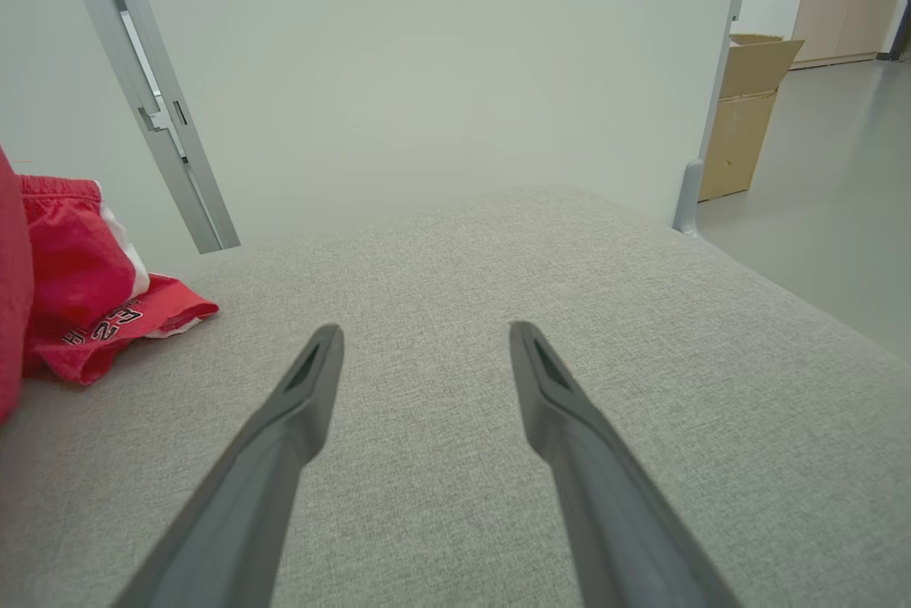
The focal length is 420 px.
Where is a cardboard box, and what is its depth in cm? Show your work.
Pixel: (761, 56)
Opposite edges: (734, 192), (768, 35)
Size in pixels = sqrt((768 - 734)^2 + (192 - 35)^2) = 161 px
Actual size ≈ 45.8 cm
Depth = focal length * actual size / size in pixels = 420 * 45.8 / 161 = 119.5 cm
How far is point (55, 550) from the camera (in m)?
0.190
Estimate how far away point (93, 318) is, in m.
0.291
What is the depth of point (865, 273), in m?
0.925
